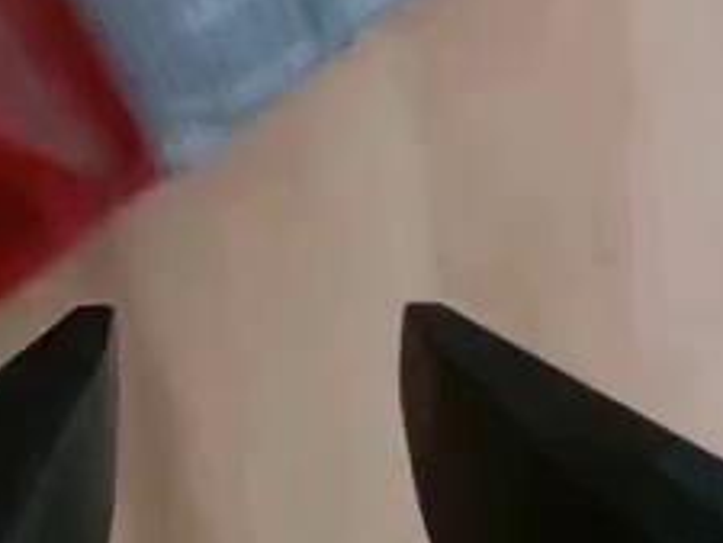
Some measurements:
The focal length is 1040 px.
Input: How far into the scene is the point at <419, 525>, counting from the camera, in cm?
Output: 16.5 cm from the camera.
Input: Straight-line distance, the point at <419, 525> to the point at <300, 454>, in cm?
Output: 2.6 cm or so.
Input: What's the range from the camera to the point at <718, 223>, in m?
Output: 0.197 m, roughly.
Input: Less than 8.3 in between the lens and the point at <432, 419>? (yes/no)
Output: Yes.
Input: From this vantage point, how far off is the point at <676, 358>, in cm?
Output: 19.7 cm from the camera.
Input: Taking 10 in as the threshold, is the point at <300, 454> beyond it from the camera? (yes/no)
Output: No.
